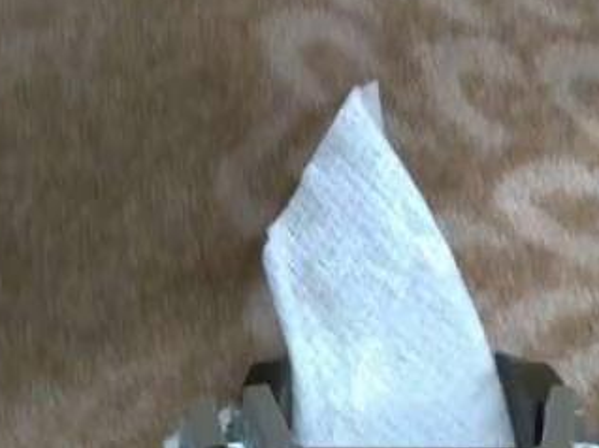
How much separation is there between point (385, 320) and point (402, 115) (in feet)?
0.264

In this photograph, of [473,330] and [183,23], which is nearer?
[473,330]

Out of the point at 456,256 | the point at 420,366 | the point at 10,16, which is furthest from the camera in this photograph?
the point at 10,16

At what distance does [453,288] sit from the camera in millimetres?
209

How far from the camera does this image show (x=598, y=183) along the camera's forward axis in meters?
0.245

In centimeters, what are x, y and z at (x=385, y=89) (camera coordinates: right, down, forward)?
(3.9, -4.5, 26.5)

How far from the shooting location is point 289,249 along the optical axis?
0.232 metres

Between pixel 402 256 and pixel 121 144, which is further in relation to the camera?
pixel 121 144

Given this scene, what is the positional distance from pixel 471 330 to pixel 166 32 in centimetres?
16.9

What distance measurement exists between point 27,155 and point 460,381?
19.0 cm

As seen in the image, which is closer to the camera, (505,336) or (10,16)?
(505,336)

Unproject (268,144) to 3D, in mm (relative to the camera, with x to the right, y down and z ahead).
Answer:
(-12, -26, 262)

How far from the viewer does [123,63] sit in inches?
10.92

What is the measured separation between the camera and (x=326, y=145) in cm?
24.2

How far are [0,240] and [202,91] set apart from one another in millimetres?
91

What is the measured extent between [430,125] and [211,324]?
0.110 meters

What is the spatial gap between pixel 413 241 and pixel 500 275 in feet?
0.148

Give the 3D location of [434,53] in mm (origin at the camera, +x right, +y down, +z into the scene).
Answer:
(62, -58, 268)

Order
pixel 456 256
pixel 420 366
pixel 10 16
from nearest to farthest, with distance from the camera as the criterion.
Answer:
pixel 420 366
pixel 456 256
pixel 10 16

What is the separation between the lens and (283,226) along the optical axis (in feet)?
0.774

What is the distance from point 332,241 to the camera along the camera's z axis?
0.747ft

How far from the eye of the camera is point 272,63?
273mm

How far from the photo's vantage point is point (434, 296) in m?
0.210
